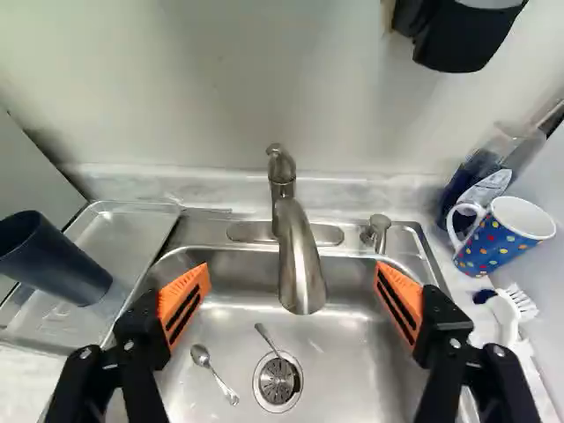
I'm checking: the sink at pixel (352, 361) further than 310 millimeters from the camera? True or false? true
How far does the drain strainer at pixel (278, 382) lie from the point of view of this shot? 479 millimeters
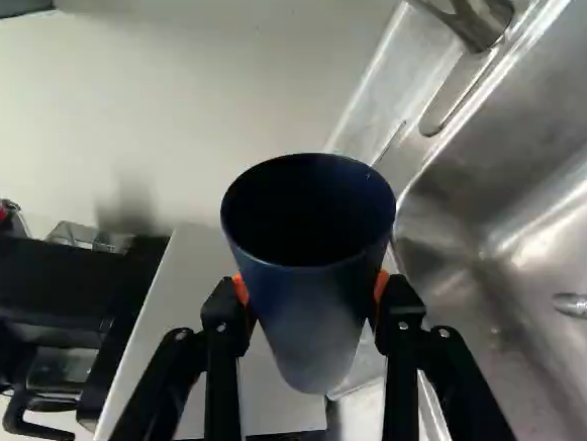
I'm checking: pixel (372, 151) further than 600 millimeters from the camera? True or false? false
How far does the metal sink at pixel (543, 223) lie from the point of view of this shot? 335 millimeters
